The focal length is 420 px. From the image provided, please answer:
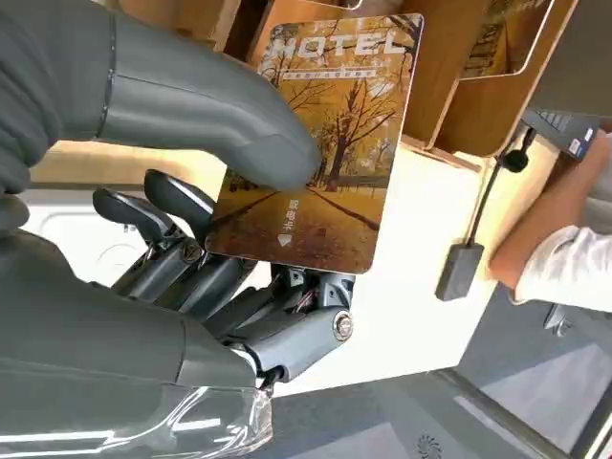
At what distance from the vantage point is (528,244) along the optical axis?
19.01 inches

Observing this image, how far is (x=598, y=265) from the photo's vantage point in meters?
0.433

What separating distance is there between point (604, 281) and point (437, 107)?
38.3 cm

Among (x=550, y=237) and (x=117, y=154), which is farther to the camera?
(x=550, y=237)

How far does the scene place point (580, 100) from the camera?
0.998 ft

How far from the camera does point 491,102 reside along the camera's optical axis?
186mm

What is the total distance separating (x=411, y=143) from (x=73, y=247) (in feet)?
0.550

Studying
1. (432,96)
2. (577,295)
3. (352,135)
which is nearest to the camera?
(352,135)

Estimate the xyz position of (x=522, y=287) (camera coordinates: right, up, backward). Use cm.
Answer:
(25.2, -6.7, -47.4)

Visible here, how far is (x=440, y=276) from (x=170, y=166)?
331 millimetres

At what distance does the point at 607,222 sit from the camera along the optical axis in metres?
0.509

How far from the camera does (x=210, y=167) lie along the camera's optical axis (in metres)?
0.235

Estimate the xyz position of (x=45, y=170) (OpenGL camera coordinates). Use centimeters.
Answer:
(-12.0, 2.7, -19.1)

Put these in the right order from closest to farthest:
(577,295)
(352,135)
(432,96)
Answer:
(352,135), (432,96), (577,295)

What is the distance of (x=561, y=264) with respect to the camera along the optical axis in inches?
17.58

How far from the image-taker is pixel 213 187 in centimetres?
24.1

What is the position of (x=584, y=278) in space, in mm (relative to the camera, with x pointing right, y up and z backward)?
(304, -54, -440)

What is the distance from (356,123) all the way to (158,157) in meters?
0.134

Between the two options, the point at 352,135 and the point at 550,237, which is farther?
the point at 550,237

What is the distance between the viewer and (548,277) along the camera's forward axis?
45.6 centimetres

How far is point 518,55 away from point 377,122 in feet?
0.238

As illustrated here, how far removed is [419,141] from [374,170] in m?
0.080
